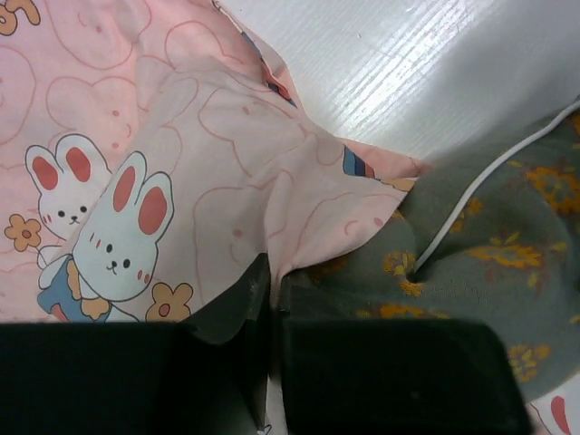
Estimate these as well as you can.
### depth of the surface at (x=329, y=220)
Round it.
around 13 centimetres

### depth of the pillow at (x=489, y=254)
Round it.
around 13 centimetres

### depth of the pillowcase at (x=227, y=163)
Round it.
around 16 centimetres

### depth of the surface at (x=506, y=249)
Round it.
around 14 centimetres

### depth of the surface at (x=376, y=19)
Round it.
around 19 centimetres

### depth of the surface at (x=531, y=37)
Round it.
around 19 centimetres

